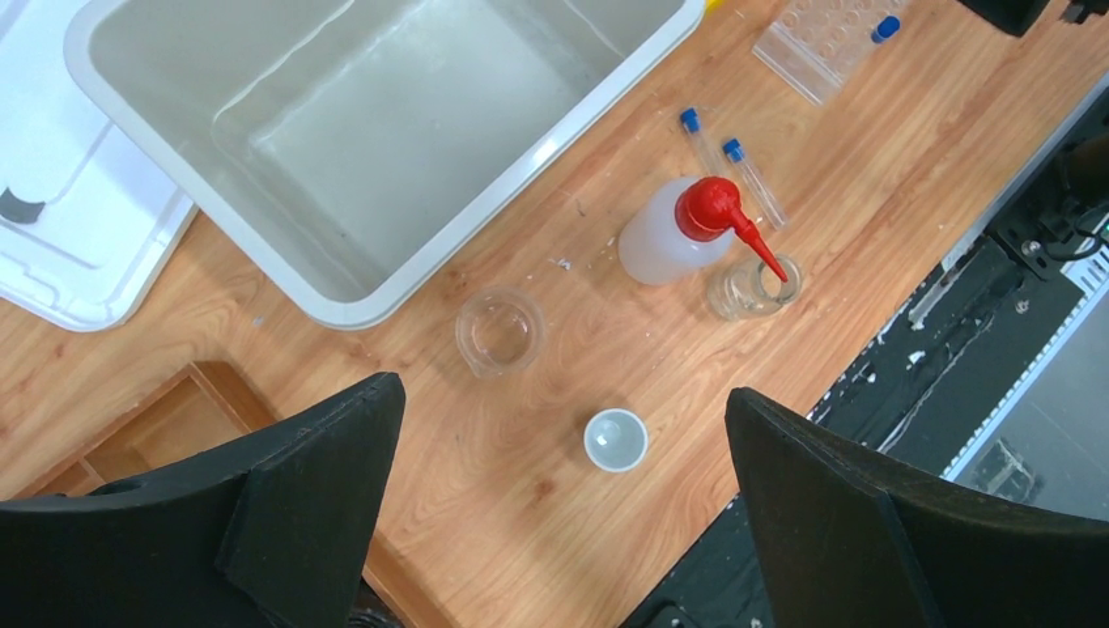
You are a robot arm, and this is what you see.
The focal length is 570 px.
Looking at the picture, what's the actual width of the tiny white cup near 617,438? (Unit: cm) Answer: Roughly 4.6 centimetres.
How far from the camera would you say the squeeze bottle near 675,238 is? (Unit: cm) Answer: Roughly 34.2 centimetres.
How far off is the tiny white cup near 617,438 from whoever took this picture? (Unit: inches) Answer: Roughly 16.3 inches.
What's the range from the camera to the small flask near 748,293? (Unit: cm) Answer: Roughly 41.1 centimetres.
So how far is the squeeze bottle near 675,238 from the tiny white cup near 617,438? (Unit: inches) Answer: Roughly 6.1 inches.
